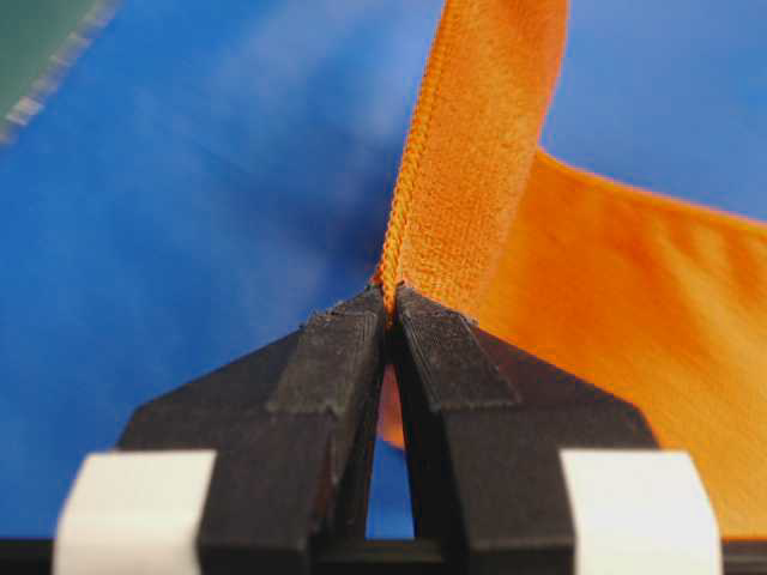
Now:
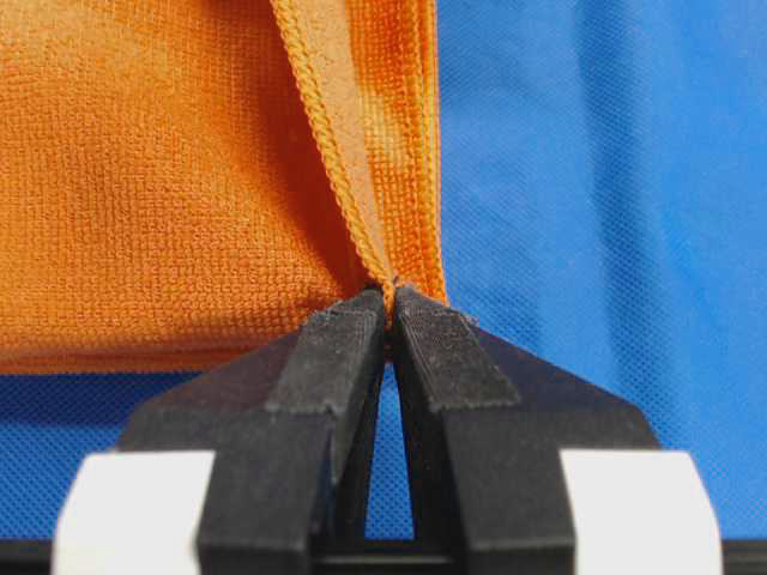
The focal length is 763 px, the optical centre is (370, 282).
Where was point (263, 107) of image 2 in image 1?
out of view
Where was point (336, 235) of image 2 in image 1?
out of view
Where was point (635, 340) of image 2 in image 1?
out of view
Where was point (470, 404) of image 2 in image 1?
on the gripper
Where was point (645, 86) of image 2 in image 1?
out of view
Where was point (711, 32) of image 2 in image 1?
out of view
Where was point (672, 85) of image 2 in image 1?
out of view
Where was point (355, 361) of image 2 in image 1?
on the gripper
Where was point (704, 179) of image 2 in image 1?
out of view
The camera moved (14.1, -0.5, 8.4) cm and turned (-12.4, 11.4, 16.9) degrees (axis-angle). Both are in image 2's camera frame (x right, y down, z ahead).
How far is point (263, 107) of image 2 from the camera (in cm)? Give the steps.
Match in image 1: out of view, so can't triangulate
Estimated depth ≈ 17.9 cm
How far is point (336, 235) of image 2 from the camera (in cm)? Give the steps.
Match in image 1: out of view, so can't triangulate
Estimated depth ≈ 16.3 cm
